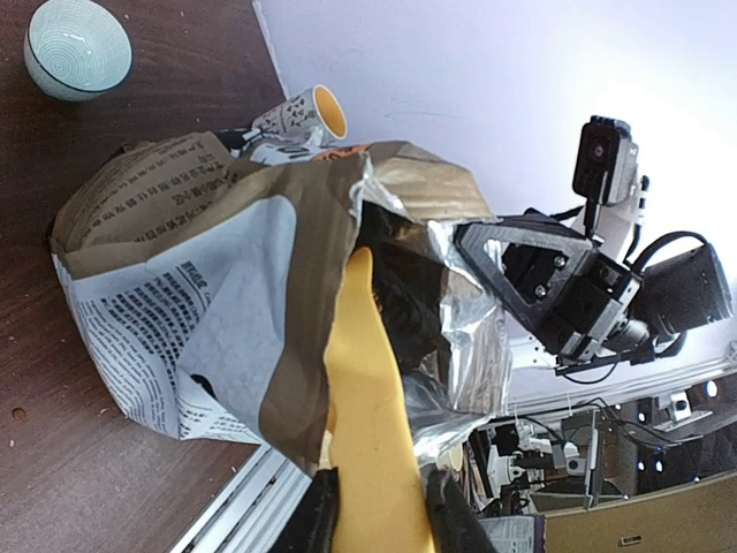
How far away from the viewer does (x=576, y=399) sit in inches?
27.28

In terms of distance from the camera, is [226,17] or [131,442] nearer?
[131,442]

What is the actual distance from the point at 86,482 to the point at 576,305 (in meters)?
0.37

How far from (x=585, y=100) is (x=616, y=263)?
49.6 cm

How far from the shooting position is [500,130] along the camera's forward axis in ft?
1.99

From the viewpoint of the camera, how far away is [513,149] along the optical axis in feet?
2.00

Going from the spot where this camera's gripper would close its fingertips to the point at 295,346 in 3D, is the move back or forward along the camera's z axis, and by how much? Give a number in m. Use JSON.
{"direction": "forward", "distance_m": 0.029}

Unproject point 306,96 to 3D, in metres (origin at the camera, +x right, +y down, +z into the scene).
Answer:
(-0.098, -0.258, 0.475)

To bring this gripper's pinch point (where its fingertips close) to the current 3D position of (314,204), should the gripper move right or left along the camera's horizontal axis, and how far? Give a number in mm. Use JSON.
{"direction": "left", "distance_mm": 22}

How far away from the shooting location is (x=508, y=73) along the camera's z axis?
1.860 ft

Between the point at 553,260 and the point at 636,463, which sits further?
the point at 636,463

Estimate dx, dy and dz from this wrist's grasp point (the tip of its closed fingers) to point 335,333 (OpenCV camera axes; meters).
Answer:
(-0.016, -0.038, 0.034)

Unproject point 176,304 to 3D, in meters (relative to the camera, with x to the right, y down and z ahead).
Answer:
(-0.088, 0.007, 0.153)

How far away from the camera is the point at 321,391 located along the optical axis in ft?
0.37

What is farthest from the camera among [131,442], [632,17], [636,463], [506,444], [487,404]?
[636,463]

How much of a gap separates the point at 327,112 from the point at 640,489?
4462mm

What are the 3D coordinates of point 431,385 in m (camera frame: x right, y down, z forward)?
(0.031, 0.059, 0.227)

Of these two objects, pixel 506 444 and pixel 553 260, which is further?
pixel 506 444

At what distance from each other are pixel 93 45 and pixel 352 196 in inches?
14.04

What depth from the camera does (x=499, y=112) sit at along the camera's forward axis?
23.49 inches

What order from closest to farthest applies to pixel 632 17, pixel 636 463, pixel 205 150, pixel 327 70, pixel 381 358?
pixel 381 358 < pixel 205 150 < pixel 632 17 < pixel 327 70 < pixel 636 463

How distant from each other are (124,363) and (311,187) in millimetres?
132

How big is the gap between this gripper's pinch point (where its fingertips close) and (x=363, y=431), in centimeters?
1.7

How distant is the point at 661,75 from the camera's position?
474 mm

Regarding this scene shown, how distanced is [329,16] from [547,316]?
69.7cm

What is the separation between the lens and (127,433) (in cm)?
26.4

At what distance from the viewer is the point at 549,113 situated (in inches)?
22.43
